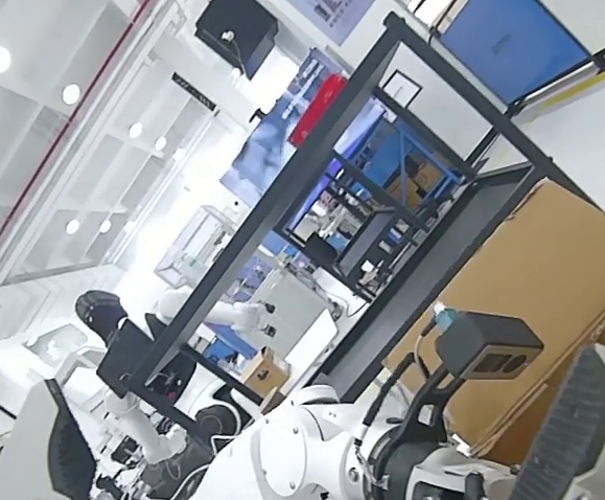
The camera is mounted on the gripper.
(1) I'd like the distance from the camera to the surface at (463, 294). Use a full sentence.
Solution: The depth of the surface at (463, 294) is 46.1 centimetres.
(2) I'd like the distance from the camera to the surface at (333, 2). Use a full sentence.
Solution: The depth of the surface at (333, 2) is 371.7 centimetres.
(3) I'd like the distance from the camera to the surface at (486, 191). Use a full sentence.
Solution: The depth of the surface at (486, 191) is 102.3 centimetres.
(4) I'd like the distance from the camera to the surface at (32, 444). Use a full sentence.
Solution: The depth of the surface at (32, 444) is 9.6 centimetres.
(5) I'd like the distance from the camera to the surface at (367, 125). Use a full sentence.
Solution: The depth of the surface at (367, 125) is 304.0 centimetres.
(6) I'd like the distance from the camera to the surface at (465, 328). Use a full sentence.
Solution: The depth of the surface at (465, 328) is 29.9 centimetres.
